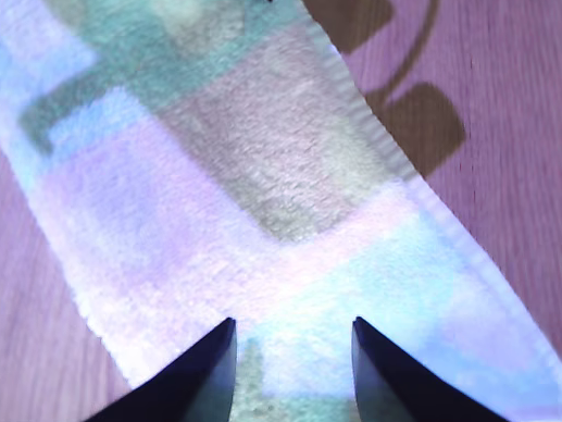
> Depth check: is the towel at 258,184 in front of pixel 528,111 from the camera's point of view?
yep
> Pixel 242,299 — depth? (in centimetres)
Looks like 16 centimetres.
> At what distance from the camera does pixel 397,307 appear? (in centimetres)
Approximately 17 centimetres.
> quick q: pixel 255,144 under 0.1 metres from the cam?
nope
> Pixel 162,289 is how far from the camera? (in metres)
It's roughly 0.16 metres from the lens.
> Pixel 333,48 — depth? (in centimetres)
Its depth is about 19 centimetres.
